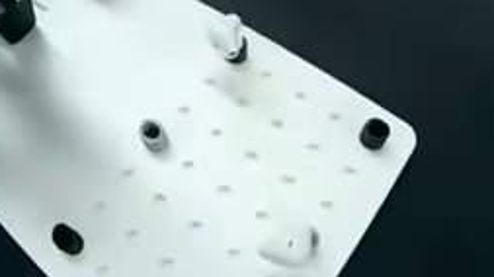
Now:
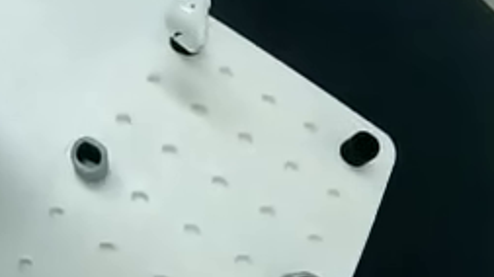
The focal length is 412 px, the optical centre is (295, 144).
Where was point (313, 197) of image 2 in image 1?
[330, 172]
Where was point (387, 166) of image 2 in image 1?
[405, 149]
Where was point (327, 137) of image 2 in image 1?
[348, 124]
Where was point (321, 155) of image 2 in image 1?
[341, 138]
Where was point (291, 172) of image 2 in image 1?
[313, 152]
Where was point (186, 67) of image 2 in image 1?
[235, 72]
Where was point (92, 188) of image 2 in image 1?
[154, 156]
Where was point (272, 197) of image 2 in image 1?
[294, 170]
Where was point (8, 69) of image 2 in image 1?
[103, 76]
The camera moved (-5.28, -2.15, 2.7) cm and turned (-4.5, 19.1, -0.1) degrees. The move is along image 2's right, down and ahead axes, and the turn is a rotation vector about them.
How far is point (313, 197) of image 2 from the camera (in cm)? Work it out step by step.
Match in image 1: (330, 172)
Lens distortion: small
With the camera's turn undone = (330, 172) rotated by (4.5, -19.1, 0.1) degrees = (190, 140)
Disparity in x = 190 − 313 = -123 px
Pixels from centre = 190 − 295 = -105 px
Depth = (focal length × move right − pixels from centre × move ahead) / disparity = (412 × (-5.28) − (-105) × 2.7) / (-123) = (-2175.36 − (-283.5)) / (-123) = -1891.86 / (-123) = 15.4 cm
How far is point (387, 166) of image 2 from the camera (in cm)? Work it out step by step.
Match in image 1: (405, 149)
Lens distortion: small
With the camera's turn undone = (405, 149) rotated by (4.5, -19.1, 0.1) degrees = (265, 117)
Disparity in x = 265 − 387 = -122 px
Pixels from centre = 265 − 295 = -30 px
Depth = (focal length × move right − pixels from centre × move ahead) / disparity = (412 × (-5.28) − (-30) × 2.7) / (-122) = (-2175.36 − (-81)) / (-122) = -2094.36 / (-122) = 17.2 cm
